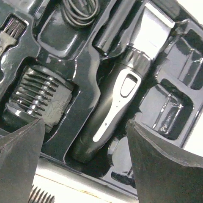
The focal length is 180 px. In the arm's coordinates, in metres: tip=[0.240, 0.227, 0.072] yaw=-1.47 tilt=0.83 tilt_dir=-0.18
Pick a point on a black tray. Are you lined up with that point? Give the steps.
Black tray: at (82, 99)
Where the gripper would land if lowered vertically: (80, 120)
Offset right in the image ≈ 0.003 m
Offset up in the image ≈ 0.019 m
Image right, in the arm's axes = (cos(yaw), sin(yaw)) = (cos(-1.47), sin(-1.47)) = (0.101, -0.995)
Image up, in the arm's axes = (-sin(yaw), cos(yaw)) = (0.995, 0.101)
Move = offset right × image right + offset up × image up = 0.003 × (0.101, -0.995) + 0.019 × (0.995, 0.101) = (0.019, -0.001) m
Goal = tip + move = (0.240, 0.227) + (0.019, -0.001) = (0.259, 0.226) m
Distance to move = √(0.019² + (-0.001)²) = 0.019 m
Lined up (within 0.02 m)? 0.019 < 0.02, so yes
